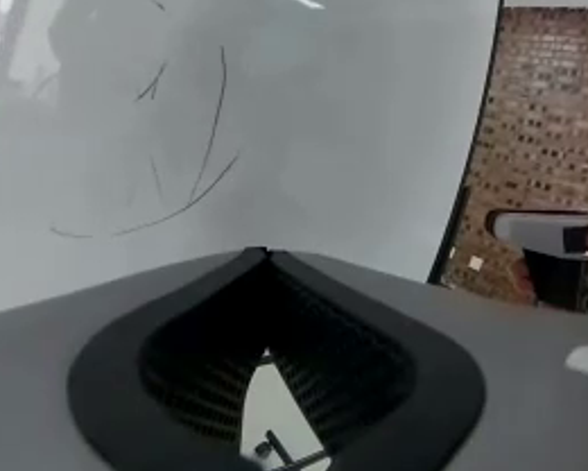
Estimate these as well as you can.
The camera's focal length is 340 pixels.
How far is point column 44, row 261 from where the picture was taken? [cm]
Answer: 30.5
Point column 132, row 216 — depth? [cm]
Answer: 33.3
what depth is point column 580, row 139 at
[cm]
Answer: 186.5
